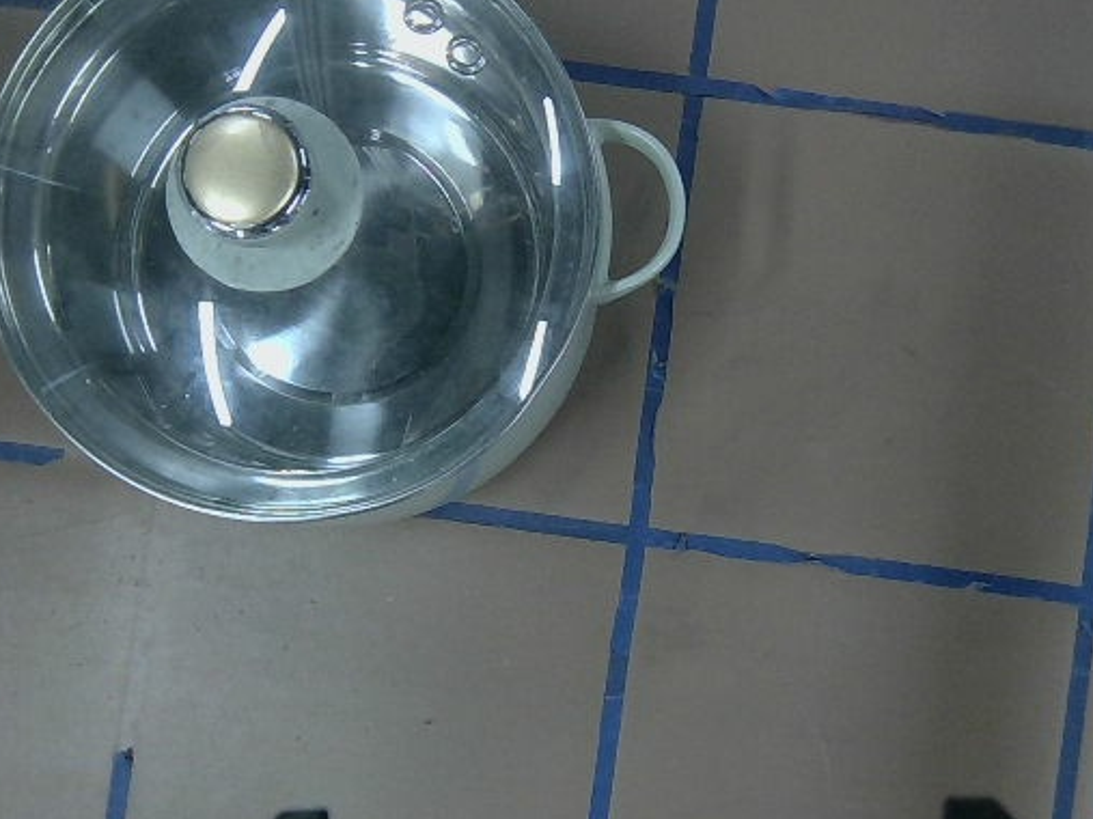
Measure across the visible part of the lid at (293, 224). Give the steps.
Physical span ~ 24.2 cm
Edge pixels: (76, 444), (514, 1)
Span in pixels = sqrt((514 - 76)**2 + (444 - 1)**2) = 623 px
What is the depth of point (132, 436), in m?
0.40
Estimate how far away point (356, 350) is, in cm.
48.1
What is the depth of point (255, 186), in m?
0.33
